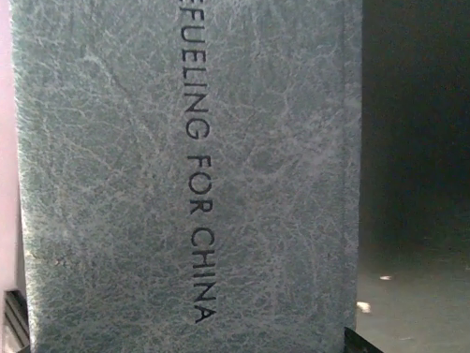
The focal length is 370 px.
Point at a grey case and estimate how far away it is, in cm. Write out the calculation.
Location: (188, 124)
Opposite edges: (23, 220), (357, 220)
Span in pixels = 357 - 23 = 334 px
Real span: about 7.7 cm
Depth = focal length * real span / span in pixels = 370 * 7.7 / 334 = 8.5 cm
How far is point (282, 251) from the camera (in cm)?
8.7
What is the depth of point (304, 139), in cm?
8.6
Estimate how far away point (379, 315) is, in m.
0.167
